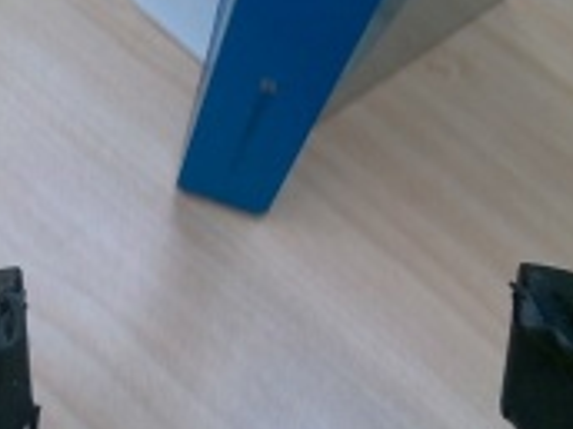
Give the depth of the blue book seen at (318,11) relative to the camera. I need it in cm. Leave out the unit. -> 15.5
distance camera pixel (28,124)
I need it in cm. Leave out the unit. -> 20.6
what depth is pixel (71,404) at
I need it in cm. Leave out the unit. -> 16.6
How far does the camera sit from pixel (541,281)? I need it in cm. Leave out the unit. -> 9.5
